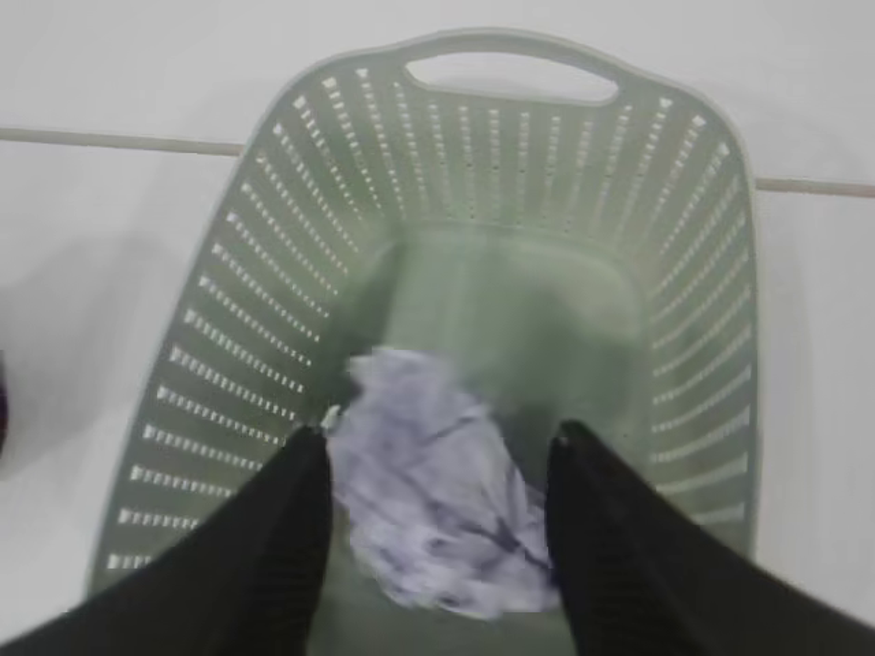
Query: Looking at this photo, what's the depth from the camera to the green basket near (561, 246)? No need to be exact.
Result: Its depth is about 27 centimetres.
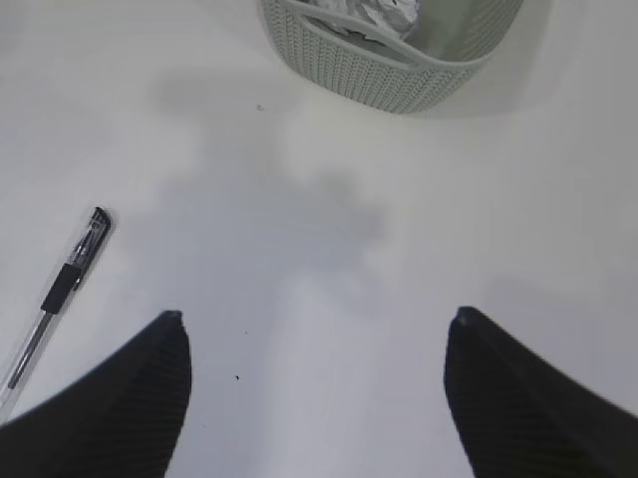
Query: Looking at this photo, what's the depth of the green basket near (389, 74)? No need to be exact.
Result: Its depth is about 28 centimetres.
